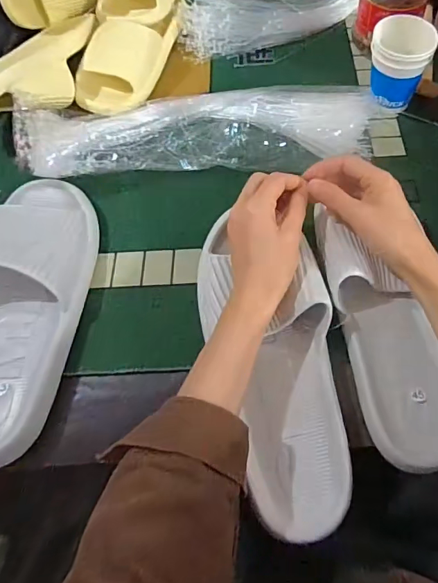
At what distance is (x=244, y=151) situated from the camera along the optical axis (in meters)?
0.503

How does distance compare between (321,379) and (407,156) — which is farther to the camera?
(407,156)

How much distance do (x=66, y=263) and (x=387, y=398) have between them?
1.033 feet

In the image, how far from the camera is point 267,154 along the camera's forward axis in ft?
1.626

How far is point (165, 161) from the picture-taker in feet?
1.680

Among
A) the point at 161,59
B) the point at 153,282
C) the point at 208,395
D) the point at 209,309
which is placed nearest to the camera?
the point at 208,395

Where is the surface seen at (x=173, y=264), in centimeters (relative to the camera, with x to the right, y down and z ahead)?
(-4.5, -3.3, 47.4)

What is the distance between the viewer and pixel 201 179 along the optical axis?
1.659 feet

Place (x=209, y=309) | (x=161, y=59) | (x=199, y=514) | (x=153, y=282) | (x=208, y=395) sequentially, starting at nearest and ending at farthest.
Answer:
(x=199, y=514) → (x=208, y=395) → (x=209, y=309) → (x=153, y=282) → (x=161, y=59)

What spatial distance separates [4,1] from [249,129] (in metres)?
0.374

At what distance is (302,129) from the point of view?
0.483m

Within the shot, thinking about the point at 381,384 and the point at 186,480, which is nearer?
the point at 186,480

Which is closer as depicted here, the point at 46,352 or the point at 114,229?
the point at 46,352

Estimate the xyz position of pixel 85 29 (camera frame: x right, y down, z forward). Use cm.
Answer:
(-18.2, -36.2, 57.0)

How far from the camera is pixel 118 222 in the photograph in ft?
1.636

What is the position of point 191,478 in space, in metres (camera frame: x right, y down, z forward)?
(-0.014, 0.115, 0.315)

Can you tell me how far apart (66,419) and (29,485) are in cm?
20.7

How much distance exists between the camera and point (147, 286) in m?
0.467

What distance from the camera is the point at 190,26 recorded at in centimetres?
58.1

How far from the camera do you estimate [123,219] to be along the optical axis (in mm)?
499

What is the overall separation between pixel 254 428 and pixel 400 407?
12.3 centimetres

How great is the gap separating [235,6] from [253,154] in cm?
26.1

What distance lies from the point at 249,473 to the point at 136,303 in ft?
0.619
